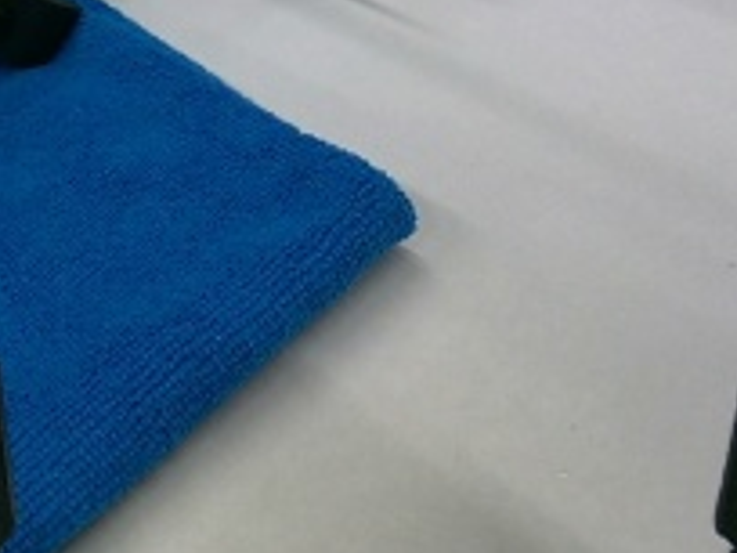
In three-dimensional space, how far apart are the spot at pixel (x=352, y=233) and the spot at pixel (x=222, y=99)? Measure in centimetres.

Around 5.8 centimetres.

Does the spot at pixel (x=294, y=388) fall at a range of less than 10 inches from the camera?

yes

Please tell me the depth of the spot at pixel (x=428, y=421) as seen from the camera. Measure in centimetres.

Somewhere near 15.4 centimetres.

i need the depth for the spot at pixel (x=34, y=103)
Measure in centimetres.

About 20.9 centimetres from the camera.

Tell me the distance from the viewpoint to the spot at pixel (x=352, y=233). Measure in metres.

Maybe 0.165 metres.

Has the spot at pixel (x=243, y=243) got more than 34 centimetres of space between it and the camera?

no

